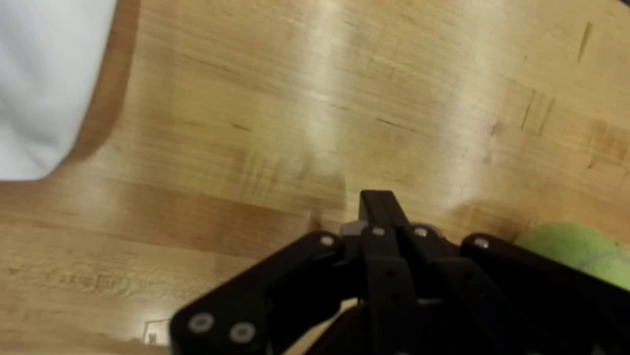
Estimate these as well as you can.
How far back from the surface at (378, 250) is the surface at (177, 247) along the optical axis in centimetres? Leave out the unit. 5.7
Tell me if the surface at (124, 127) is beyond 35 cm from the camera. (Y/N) N
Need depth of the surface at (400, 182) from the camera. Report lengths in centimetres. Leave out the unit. 20.7
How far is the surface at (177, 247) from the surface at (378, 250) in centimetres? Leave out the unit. 10.3
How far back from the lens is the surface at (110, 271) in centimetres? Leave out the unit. 16.3
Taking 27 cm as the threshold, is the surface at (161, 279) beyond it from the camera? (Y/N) N
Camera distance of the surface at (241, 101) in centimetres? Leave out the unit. 17.2
